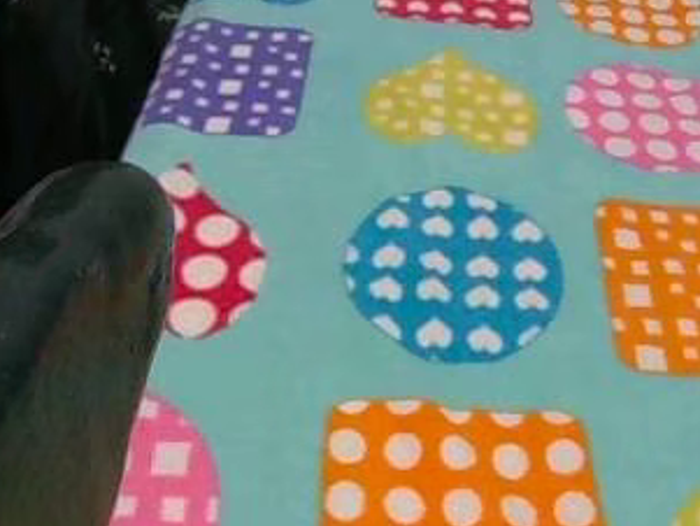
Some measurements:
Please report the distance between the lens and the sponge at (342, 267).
I can't tell, because I don't see any sponge.
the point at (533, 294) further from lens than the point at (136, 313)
Yes
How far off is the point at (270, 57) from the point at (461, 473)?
368 mm
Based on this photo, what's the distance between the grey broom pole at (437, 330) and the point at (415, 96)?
This photo doesn't show any grey broom pole.
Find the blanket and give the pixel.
(468, 150)
